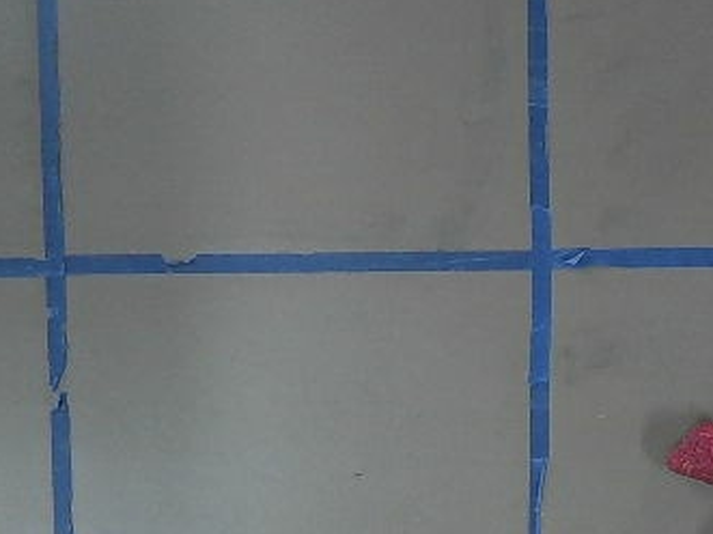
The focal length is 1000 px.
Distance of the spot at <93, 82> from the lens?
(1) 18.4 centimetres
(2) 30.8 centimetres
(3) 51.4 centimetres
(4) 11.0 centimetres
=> 3
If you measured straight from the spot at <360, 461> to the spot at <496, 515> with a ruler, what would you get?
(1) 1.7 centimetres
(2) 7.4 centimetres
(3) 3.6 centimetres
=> 2
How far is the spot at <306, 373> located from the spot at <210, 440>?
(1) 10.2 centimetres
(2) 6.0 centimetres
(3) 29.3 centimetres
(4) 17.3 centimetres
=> 2
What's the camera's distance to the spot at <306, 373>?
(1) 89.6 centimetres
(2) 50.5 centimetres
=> 2
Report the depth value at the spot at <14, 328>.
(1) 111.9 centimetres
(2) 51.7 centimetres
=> 2
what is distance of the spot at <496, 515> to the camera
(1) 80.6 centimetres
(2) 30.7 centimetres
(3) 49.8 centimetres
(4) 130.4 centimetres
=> 3
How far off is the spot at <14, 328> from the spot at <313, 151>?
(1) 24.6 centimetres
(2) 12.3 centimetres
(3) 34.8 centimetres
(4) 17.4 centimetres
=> 4
